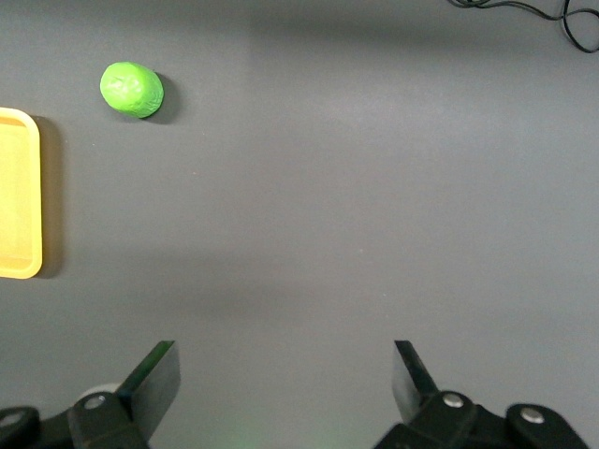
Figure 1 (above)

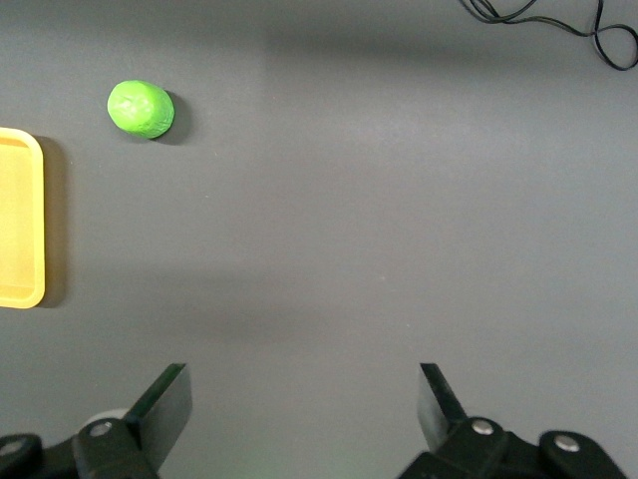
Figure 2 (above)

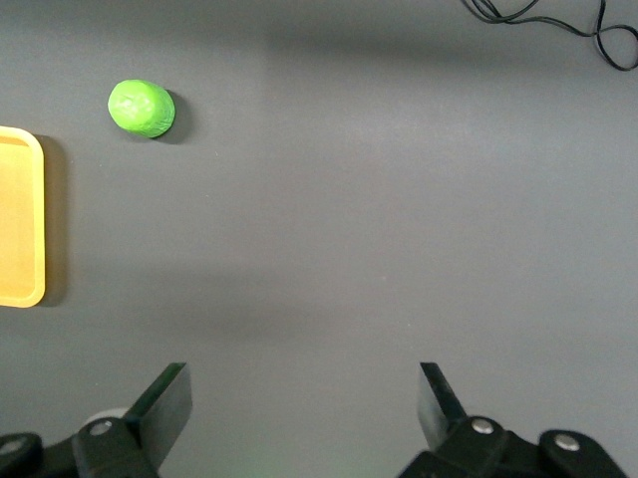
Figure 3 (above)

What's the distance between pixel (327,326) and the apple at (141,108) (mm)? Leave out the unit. 404
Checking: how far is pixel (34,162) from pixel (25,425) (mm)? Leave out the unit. 446
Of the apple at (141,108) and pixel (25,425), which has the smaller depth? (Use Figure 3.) apple at (141,108)
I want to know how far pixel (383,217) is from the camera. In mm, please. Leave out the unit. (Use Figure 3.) 573
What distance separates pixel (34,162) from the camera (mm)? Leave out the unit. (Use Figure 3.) 539
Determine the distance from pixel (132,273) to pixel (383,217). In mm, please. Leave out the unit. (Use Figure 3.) 395
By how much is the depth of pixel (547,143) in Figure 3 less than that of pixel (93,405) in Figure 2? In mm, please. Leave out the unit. 87
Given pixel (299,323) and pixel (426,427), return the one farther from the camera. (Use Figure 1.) pixel (299,323)
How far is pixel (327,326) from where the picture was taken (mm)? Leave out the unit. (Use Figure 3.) 605
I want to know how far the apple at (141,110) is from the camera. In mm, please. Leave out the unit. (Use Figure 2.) 489
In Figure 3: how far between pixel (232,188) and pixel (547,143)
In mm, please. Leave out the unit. 459
